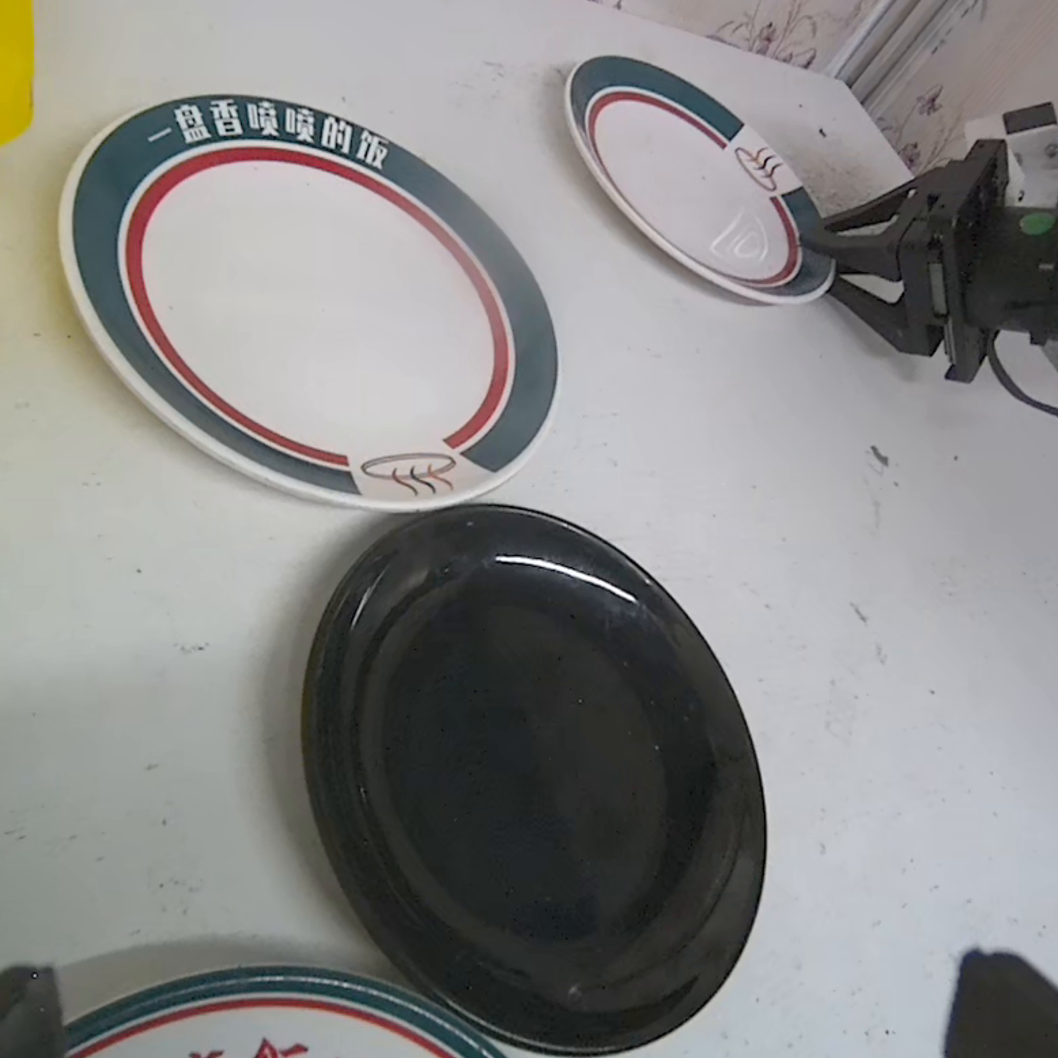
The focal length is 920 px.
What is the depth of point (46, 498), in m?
0.251
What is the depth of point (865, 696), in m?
0.368
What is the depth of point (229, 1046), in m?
0.193
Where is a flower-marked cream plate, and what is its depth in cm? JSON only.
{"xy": [709, 191], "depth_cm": 53.4}
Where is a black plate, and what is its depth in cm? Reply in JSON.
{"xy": [526, 735], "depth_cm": 28.0}
